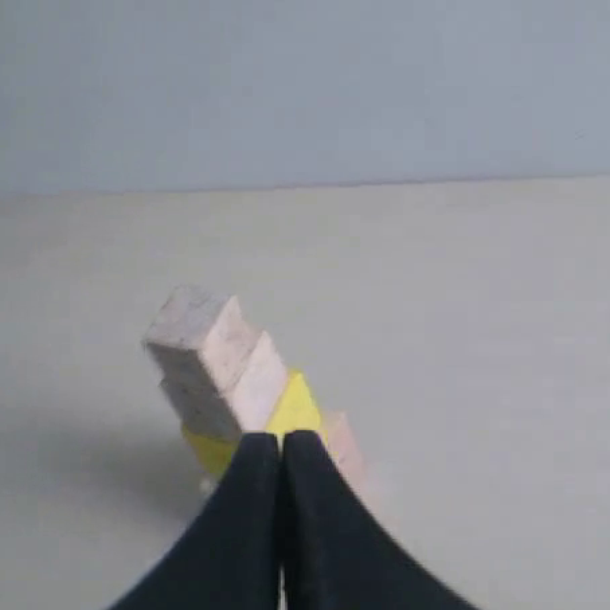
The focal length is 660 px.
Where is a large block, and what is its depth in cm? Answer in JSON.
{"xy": [200, 341], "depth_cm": 33.4}
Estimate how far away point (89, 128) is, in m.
0.835
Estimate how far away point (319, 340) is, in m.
0.617
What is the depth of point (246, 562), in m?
0.076
